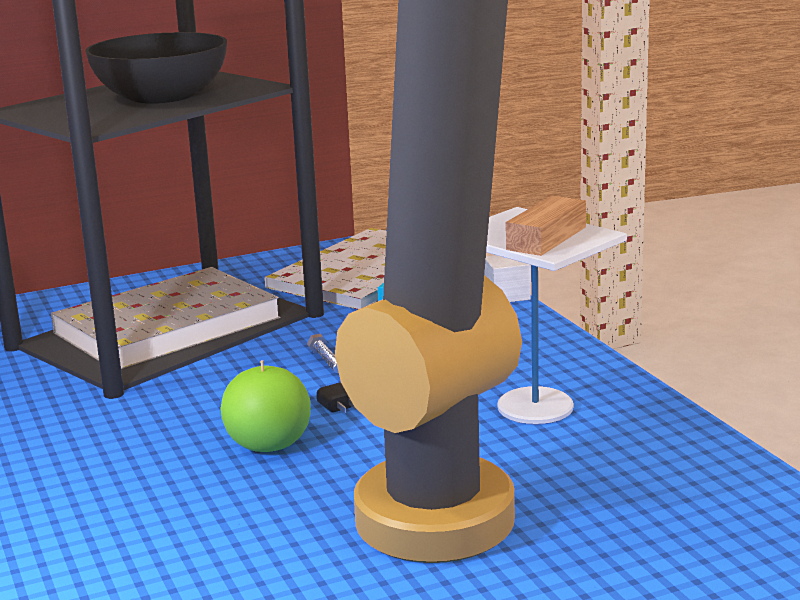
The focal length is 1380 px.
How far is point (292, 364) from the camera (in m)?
1.477
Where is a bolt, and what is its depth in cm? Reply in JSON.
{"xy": [323, 350], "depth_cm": 147.4}
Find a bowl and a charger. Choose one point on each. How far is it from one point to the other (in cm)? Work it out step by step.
Bowl: pixel (158, 72), depth ≈ 141.0 cm
Charger: pixel (334, 398), depth ≈ 135.6 cm
Gap across the image ≈ 37.8 cm
Depth gap = 141.0 - 135.6 = 5.4 cm
Total distance = sqrt(gap across the image^2 + depth gap^2) = sqrt(37.8^2 + 5.4^2) = 38.2 cm
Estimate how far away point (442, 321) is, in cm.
104.7
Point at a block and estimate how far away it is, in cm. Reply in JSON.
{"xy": [509, 277], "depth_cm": 160.9}
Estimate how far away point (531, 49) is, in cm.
469.1
